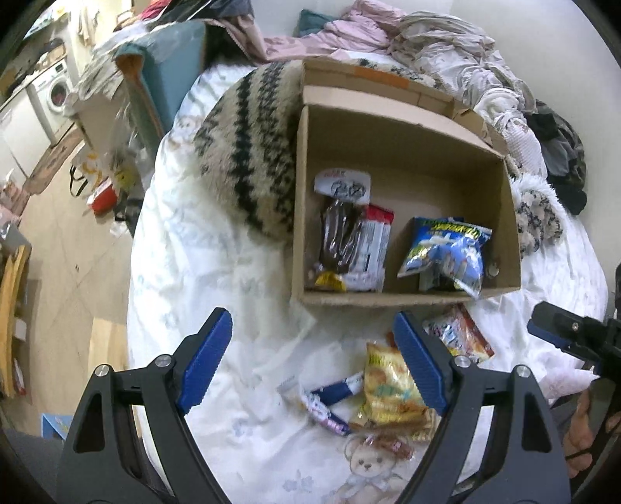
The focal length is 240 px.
Where in the image can you see a yellow crinkled chip bag? Not visible? Then just say "n/a".
(x=388, y=383)
Depth of the blue foil bag from the viewer? Not visible? Then just say "n/a".
Somewhere near 216 millimeters.
Find a red-and-white printed packet. Give the pixel, then the depth in mm. Not visible? Then just say "n/a".
(x=461, y=337), 222 millimeters
Distance of point (x=230, y=389) from camera < 330 millimeters? Answer yes or no.
Yes.
Which one is closer up, point (x=105, y=252) or the dark brown wrapped bar? Not visible? Then just say "n/a".
It looks like the dark brown wrapped bar is nearer.
